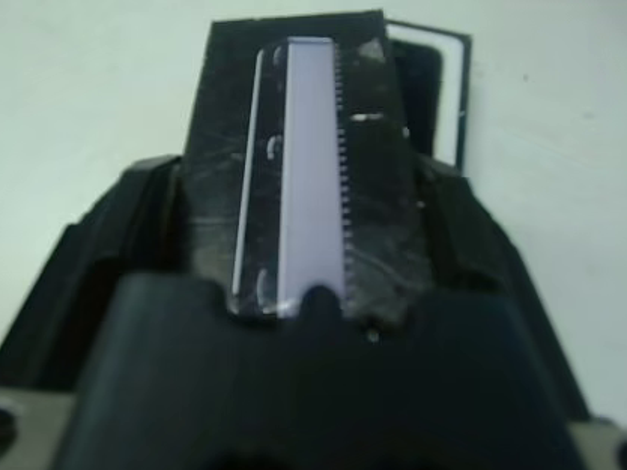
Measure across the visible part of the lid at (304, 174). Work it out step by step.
True size ≈ 5.1 cm
Edge pixels: (180, 181), (414, 168)
Size in the image = √((414 - 180)² + (181 - 168)²) = 234 px
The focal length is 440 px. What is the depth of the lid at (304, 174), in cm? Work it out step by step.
Depth = focal length × true size / size in the image = 440 × 5.1 / 234 = 9.6 cm
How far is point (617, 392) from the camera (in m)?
0.145
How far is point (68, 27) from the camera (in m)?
0.224
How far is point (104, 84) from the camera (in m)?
0.206
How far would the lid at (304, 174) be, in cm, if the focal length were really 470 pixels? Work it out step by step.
Depth = focal length × true size / size in the image = 470 × 5.1 / 234 = 10.2 cm
